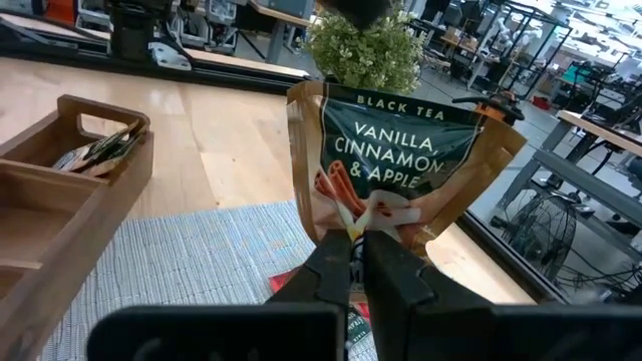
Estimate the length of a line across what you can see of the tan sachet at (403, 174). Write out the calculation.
True size ≈ 6.6 cm
Edge pixels: (292, 157), (486, 188)
Size in the image = √((486 - 292)² + (188 - 157)²) = 196 px
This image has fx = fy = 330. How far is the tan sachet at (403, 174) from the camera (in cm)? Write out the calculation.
Distance from the camera = focal length · true size / size in the image = 330 · 6.6 / 196 = 11.1 cm
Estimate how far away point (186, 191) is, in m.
0.318
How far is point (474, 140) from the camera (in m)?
0.105
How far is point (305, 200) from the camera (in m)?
0.109
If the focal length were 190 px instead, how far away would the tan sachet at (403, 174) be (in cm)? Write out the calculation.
Distance from the camera = focal length · true size / size in the image = 190 · 6.6 / 196 = 6.4 cm
